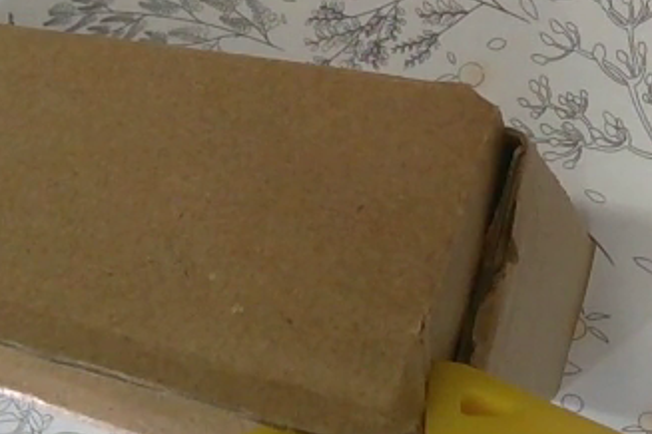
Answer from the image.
Which side of the fingers is the box seen at (176, 243) on, and how far over? Measure in cm.
2.9 left
Camera distance of the box seen at (176, 243)? Measure in cm. Leave out the unit.
9.4
In the wrist camera, up or down from the end effector centerline, how far is the box seen at (176, 243)? Measure in cm.
1.8 up
